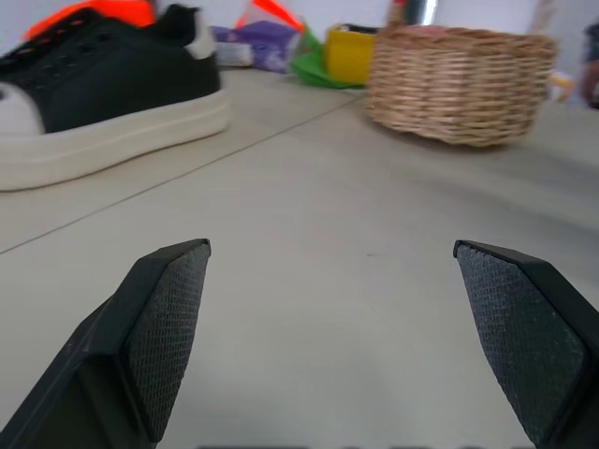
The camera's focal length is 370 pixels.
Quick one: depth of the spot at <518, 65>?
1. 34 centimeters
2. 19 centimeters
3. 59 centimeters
1. 34 centimeters
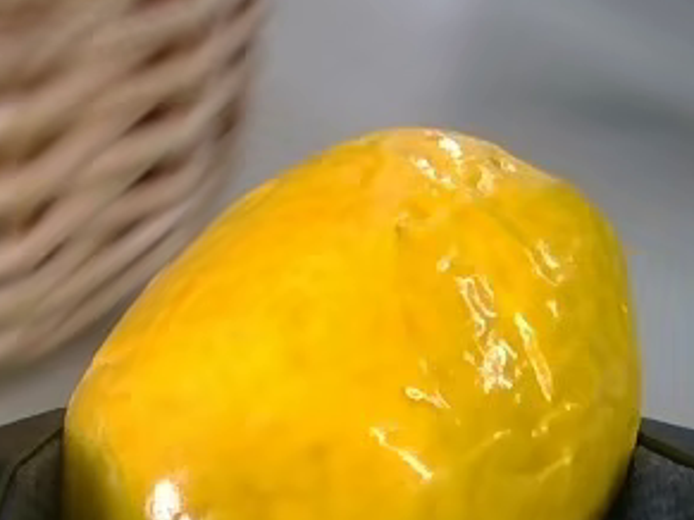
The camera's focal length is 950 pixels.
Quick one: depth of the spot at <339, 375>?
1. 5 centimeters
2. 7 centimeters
2. 7 centimeters
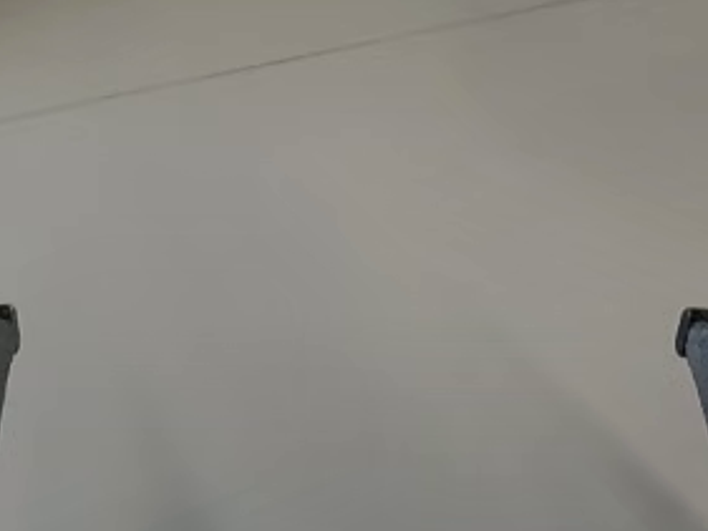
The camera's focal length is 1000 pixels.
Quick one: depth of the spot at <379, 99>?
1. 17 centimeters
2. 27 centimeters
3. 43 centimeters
2. 27 centimeters
